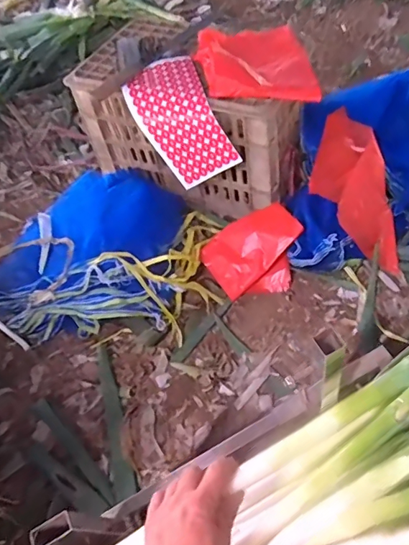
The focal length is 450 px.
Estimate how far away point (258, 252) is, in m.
0.942
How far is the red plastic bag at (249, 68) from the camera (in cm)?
96.9
